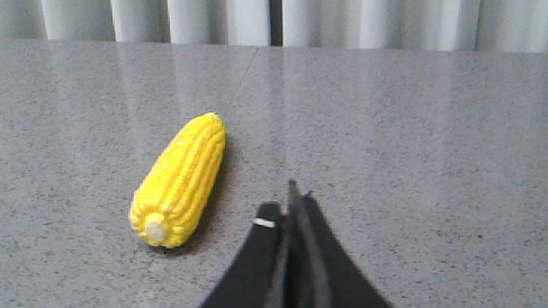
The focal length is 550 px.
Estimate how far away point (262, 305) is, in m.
0.08
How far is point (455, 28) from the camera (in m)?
0.78
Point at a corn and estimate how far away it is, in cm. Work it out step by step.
Pixel: (169, 200)
Edge pixels: (155, 161), (209, 197)
Size in the image = sqrt((209 - 155)**2 + (197 - 161)**2) = 65 px
Physical size ~ 4.9 cm
Distance = focal length * physical size / size in the image = 550 * 4.9 / 65 = 41.5 cm
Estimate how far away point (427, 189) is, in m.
0.47
